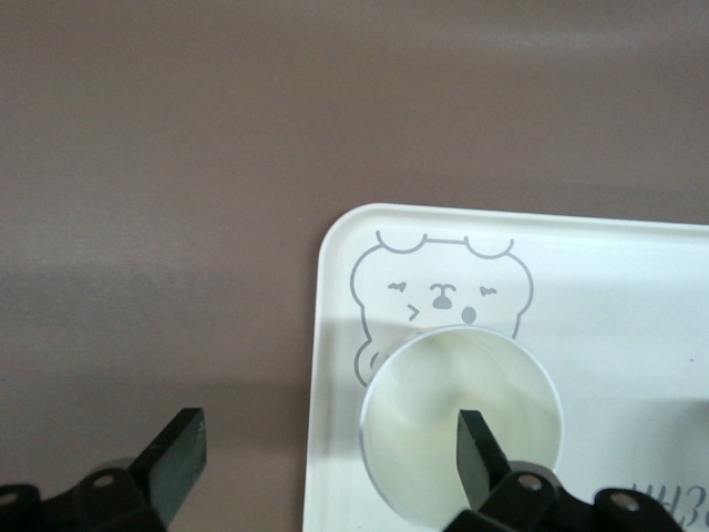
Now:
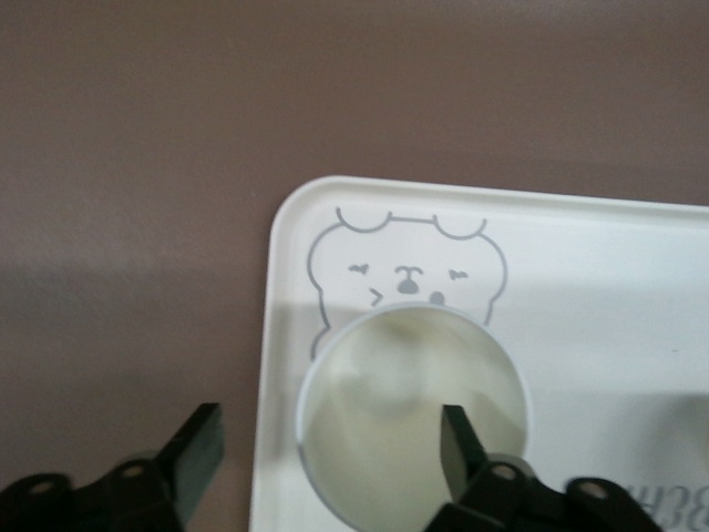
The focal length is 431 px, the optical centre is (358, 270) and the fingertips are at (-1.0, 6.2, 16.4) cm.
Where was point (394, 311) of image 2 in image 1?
[430, 326]
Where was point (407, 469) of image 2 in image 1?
[447, 470]
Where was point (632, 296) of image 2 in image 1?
[648, 309]
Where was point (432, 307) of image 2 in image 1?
[465, 321]
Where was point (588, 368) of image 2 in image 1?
[610, 377]
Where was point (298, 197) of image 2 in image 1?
[343, 223]
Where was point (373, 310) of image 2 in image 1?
[411, 325]
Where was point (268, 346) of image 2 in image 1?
[317, 358]
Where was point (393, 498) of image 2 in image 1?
[434, 494]
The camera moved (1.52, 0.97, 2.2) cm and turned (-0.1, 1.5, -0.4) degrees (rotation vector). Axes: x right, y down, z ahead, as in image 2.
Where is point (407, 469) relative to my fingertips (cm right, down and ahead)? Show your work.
In image 1: (447, 470)
Lens distortion: small
Without the rotation = (447, 470) rotated by (0.1, -1.5, 0.4) degrees = (434, 469)
Parallax in x = 434 − 407 = 27 px
Pixels from centre = 434 − 358 = 76 px
Depth = (focal length × move right − pixels from centre × move ahead) / parallax = (431 × 1.52 − 76 × 2.2) / 27 = (655.12 − 167.2) / 27 = 487.92 / 27 = 18.1 cm
Right of the camera = (x − centre x) × depth / focal length = (407 − 358) × 18.1 / 431 = 2.1 cm
Down from the camera = (y − centre y) × depth / focal length = (469 − 270) × 18.1 / 431 = 8.4 cm
Offset = (right, down, depth) − fingertips = (2.1, 8.4, 18.1) − (-1.0, 6.2, 16.4) = (3.1, 2.2, 1.7) cm
Between the fingers? no
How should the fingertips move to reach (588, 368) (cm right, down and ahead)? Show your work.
In image 1: (610, 377)
Lens distortion: small
Without the rotation = (610, 377) rotated by (0.1, -1.5, 0.4) degrees = (594, 376)
Parallax in y = 376 − 368 = 8 px, too small to triangulate
Depth by eye ≈ 22.3 cm
Right of the camera ≈ 12.1 cm
Down from the camera ≈ 5.1 cm
Offset = (right, down, depth) − fingertips = (12.1, 5.1, 22.3) − (-1.0, 6.2, 16.4) = (13.1, -1.1, 5.9) cm
Between the fingers? no
